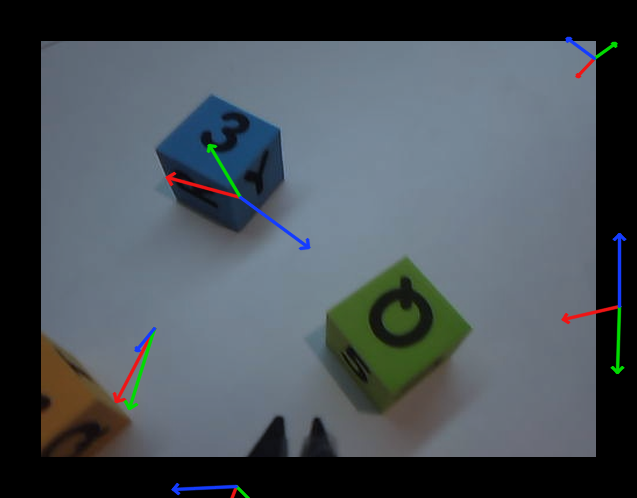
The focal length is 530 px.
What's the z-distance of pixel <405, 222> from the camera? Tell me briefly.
Close to 33.5 cm.

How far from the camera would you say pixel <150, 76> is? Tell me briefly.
It's roughly 39.1 cm from the lens.

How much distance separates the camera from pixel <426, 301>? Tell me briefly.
Looks like 25.7 cm.

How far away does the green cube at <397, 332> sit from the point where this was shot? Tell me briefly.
It's about 25.0 cm away.

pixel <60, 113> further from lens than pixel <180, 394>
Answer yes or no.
yes

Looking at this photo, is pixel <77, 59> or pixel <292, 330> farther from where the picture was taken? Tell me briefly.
pixel <77, 59>

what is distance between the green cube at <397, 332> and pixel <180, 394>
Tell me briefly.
About 12.2 cm.

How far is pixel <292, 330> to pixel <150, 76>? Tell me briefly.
roughly 22.3 cm

